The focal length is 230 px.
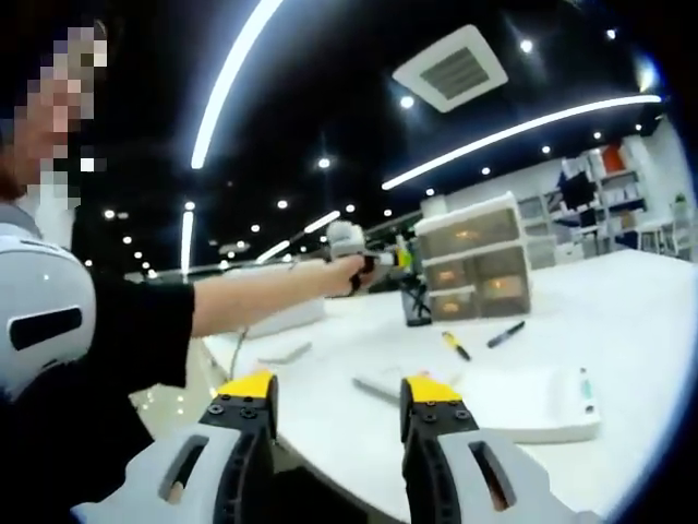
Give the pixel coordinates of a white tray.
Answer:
(524, 399)

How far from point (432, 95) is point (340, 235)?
2.215 meters

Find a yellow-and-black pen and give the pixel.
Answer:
[455,345]

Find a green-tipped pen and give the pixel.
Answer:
(585, 384)

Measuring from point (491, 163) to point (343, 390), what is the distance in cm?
530.9

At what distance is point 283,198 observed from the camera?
423.4cm

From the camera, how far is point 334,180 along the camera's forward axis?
401.0 centimetres

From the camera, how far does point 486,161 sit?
146.18 inches

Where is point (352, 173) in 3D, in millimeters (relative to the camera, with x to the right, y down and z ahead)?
(175, -1719, 3837)

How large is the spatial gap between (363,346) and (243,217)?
15.865ft

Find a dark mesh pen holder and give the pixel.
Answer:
[416,301]

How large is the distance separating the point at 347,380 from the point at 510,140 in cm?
483.4

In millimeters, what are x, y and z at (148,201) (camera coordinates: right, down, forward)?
(-3303, -1175, 2777)

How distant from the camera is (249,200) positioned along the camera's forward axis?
12.977ft

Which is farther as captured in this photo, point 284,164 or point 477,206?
point 284,164

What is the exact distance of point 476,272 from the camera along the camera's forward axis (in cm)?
39.6

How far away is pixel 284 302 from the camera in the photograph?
0.387 metres

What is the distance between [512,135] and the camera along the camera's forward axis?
279.1 cm

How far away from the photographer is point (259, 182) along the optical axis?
349.2 cm

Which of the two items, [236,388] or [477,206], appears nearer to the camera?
[236,388]

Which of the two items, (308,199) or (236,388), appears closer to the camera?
(236,388)
